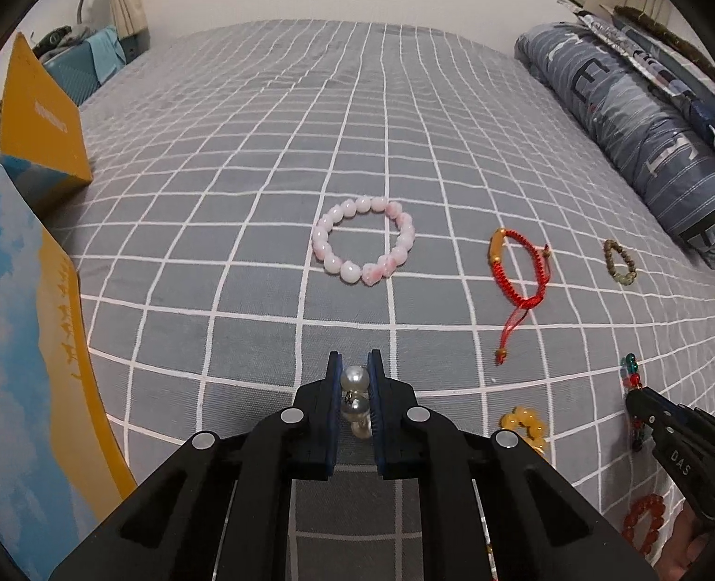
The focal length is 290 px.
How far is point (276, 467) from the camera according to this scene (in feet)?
0.180

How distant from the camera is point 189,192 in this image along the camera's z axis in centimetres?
20.2

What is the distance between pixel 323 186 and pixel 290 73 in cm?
39.0

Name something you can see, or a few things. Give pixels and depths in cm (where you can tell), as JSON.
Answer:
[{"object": "pearl string", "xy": [356, 398]}, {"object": "checked bedspread", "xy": [262, 249], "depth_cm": 17.4}]

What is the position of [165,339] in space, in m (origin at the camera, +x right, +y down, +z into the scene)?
(-0.109, 0.027, 0.134)

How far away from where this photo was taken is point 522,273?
0.610ft

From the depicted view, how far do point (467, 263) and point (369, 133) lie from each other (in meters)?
0.193

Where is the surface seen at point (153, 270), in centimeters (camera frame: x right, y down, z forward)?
(-13.6, -1.4, 15.6)

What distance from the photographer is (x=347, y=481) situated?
110mm

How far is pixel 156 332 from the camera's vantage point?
13.5 centimetres

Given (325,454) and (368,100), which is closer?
(325,454)

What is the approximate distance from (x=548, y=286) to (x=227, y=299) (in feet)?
0.729

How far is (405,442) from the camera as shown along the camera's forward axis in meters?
0.069

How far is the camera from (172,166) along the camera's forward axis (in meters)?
0.225

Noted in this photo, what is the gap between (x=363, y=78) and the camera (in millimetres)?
416

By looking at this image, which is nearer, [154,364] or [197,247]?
[154,364]

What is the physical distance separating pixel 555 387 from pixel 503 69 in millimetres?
893

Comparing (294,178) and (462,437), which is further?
(294,178)
